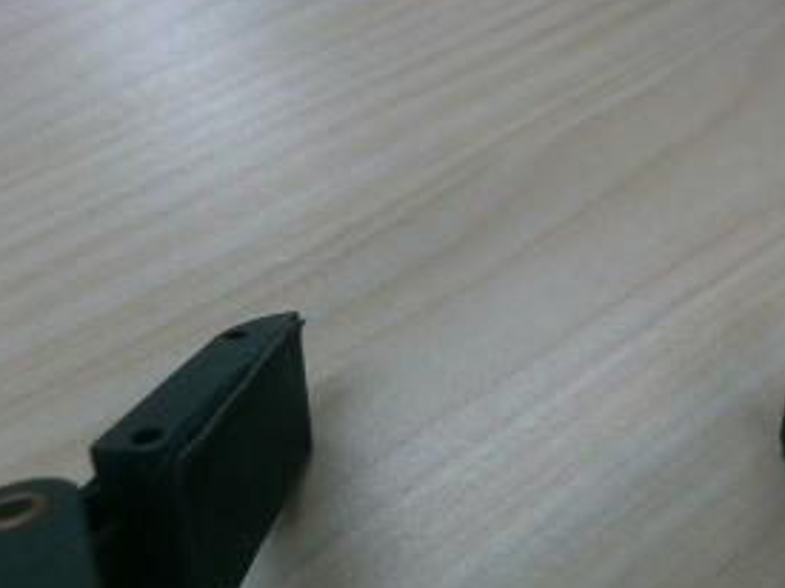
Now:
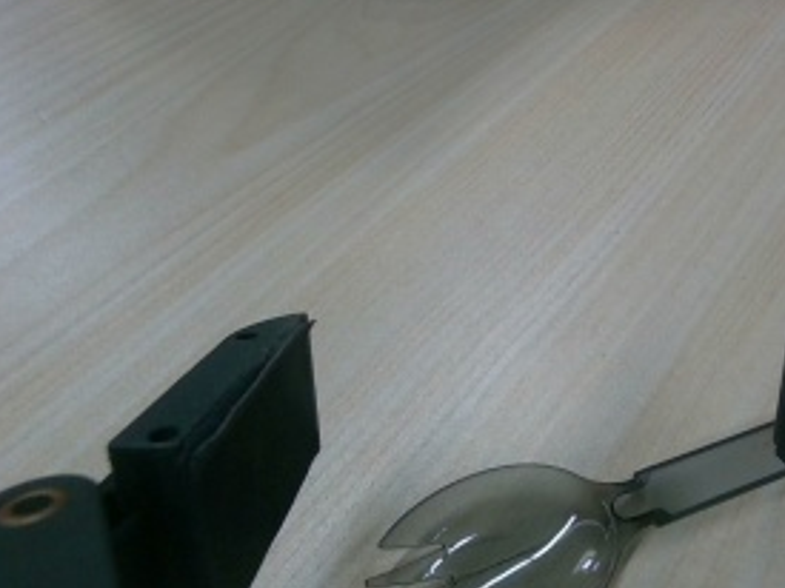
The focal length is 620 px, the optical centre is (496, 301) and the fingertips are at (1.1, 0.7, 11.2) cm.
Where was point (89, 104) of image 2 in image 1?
[655, 13]
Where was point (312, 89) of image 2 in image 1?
out of view
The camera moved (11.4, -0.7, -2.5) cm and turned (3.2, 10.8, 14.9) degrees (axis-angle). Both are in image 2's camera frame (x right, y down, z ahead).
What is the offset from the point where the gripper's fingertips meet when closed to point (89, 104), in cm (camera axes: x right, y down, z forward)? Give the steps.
Same point in image 1: (655, 13)
Lens distortion: small
With the camera's turn undone = (655, 13) rotated by (-3.2, -10.8, -14.9) degrees = (463, 44)
Disparity in x = 463 - 89 = 374 px
Pixels from centre = 463 - 496 = -33 px
Depth = (focal length × move right - pixels from centre × move ahead) / disparity = (620 × 11.4 - (-33) × (-2.5)) / 374 = (7068 - 82.5) / 374 = 6985.5 / 374 = 18.7 cm
Right of the camera = (x - centre x) × depth / focal length = (89 - 496) × 18.7 / 620 = -12.3 cm
Down from the camera = (y - centre y) × depth / focal length = (104 - 301) × 18.7 / 620 = -5.9 cm
Offset = (right, down, depth) - fingertips = (-12.3, -5.9, 18.7) - (1.1, 0.7, 11.2) = (-13.4, -6.6, 7.5) cm
Is that point where the fingertips would close? no
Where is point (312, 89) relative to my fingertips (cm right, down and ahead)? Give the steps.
Same point in image 1: out of view, so can't triangulate
Estimated depth ≈ 19.3 cm
Right of the camera = (x - centre x) × depth / focal length = (312 - 496) × 19.3 / 620 = -5.7 cm
Down from the camera = (y - centre y) × depth / focal length = (89 - 301) × 19.3 / 620 = -6.6 cm
Offset = (right, down, depth) - fingertips = (-5.7, -6.6, 19.3) - (1.1, 0.7, 11.2) = (-6.8, -7.3, 8.1) cm
Is that point where the fingertips would close? no
